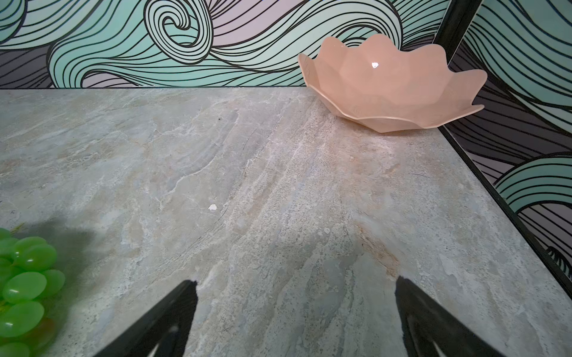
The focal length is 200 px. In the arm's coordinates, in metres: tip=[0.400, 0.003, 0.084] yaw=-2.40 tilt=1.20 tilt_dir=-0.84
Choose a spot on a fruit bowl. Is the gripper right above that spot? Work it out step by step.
Fruit bowl: pixel (392, 89)
Spot straight below the gripper: (289, 321)
Error right in the picture: about 0.183 m
Error up in the picture: about 0.323 m
Picture right, in the arm's axes = (cos(yaw), sin(yaw)) = (cos(-2.40), sin(-2.40)) = (-0.737, -0.675)
Picture up, in the arm's axes = (-sin(yaw), cos(yaw)) = (0.675, -0.737)
Move = error right * picture right + error up * picture up = 0.183 * (-0.737, -0.675) + 0.323 * (0.675, -0.737) = (0.083, -0.362) m
Goal = tip + move = (0.400, 0.003) + (0.083, -0.362) = (0.483, -0.359) m
Distance to move = sqrt(0.083^2 + (-0.362)^2) = 0.371 m
Lined up (within 0.02 m)? 0.371 >= 0.02, so no
